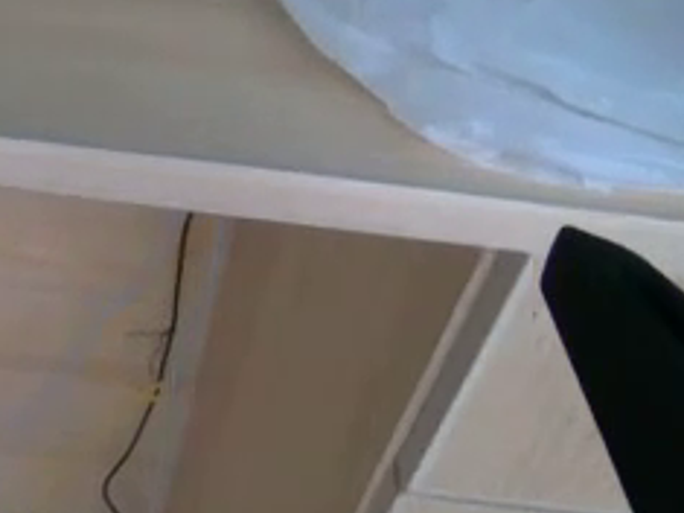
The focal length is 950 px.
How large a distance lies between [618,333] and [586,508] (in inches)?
11.90

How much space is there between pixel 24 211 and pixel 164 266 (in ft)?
0.469

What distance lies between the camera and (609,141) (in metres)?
0.301

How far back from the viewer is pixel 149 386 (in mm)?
1005

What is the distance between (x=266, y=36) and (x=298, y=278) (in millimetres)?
277

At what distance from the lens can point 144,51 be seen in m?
0.305

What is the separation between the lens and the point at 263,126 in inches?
11.37

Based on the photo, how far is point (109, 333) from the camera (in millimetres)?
950

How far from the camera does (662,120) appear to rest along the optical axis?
11.89 inches

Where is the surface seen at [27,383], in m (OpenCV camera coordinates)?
(-0.339, 0.139, 0.984)

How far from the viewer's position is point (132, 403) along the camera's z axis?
102.3 cm

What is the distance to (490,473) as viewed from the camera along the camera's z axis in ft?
1.257

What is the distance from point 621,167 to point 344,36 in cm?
9.5

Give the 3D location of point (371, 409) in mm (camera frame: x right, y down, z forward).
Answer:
(11, 69, 438)

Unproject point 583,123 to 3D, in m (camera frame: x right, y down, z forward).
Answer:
(0.067, -0.038, 0.301)

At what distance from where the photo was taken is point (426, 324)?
1.271ft
